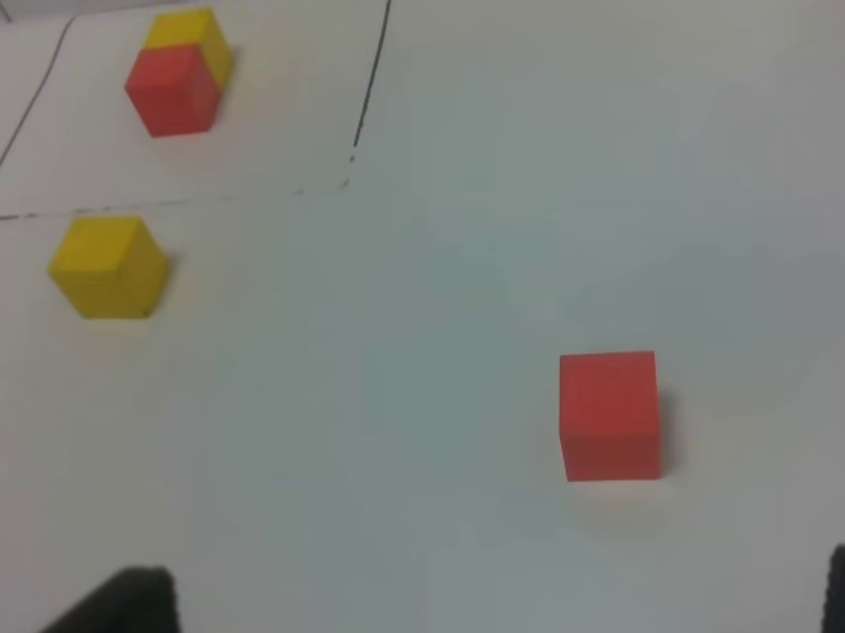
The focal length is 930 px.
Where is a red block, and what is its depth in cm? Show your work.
Location: (609, 392)
Endpoints: (607, 355), (611, 480)
Size in pixels = √((611 - 607)² + (480 - 355)²) = 125 px
Physical size ≈ 5.2 cm
Distance = focal length × physical size / size in pixels = 930 × 5.2 / 125 = 38.7 cm
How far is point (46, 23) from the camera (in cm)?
71.4
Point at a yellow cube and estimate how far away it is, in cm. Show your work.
Location: (109, 266)
Endpoints: (109, 217), (109, 318)
Size in pixels = 318 - 217 = 101 px
Physical size ≈ 5.3 cm
Distance = focal length × physical size / size in pixels = 930 × 5.3 / 101 = 48.8 cm
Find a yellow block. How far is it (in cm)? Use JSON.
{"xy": [189, 26], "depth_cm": 59.3}
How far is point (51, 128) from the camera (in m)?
0.625
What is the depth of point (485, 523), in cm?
39.0
